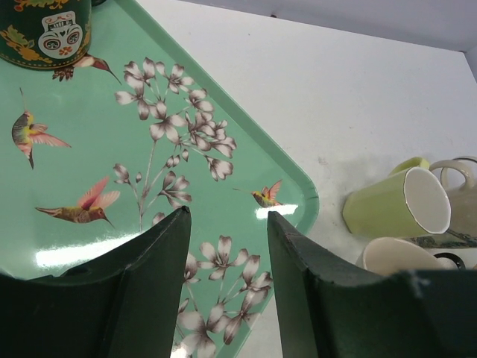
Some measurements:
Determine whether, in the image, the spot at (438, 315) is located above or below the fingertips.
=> below
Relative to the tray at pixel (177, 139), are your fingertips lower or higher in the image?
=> lower
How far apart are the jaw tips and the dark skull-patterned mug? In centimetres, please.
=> 24.7 cm
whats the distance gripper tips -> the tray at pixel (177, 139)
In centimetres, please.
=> 21.6 cm
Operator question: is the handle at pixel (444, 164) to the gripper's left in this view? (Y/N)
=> N
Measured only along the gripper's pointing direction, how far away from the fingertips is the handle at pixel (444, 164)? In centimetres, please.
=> 19.0 cm
